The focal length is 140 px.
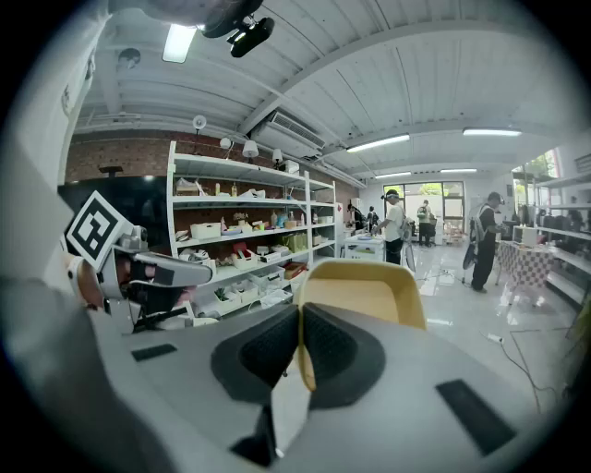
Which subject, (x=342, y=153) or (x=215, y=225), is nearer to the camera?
(x=215, y=225)

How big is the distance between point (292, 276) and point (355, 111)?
2967 millimetres

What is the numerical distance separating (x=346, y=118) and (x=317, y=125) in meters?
0.560

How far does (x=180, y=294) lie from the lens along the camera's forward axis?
159mm

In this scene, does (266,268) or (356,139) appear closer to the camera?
(266,268)

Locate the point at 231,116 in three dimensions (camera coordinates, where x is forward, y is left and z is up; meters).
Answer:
(1.731, 1.117, 1.921)

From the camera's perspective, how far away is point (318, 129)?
2371 millimetres

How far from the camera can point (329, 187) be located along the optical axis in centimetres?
299.2

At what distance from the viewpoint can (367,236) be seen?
89.20 inches

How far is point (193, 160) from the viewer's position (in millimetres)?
1102

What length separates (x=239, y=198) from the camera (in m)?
1.507

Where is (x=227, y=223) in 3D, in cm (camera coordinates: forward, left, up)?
(199.3, 110.9, 17.3)

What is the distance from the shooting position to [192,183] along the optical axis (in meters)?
1.218

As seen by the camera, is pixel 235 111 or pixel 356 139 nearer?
pixel 235 111

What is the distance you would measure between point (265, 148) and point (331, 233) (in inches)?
93.02

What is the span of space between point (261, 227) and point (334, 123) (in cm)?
231.8

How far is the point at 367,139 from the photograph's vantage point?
2456mm
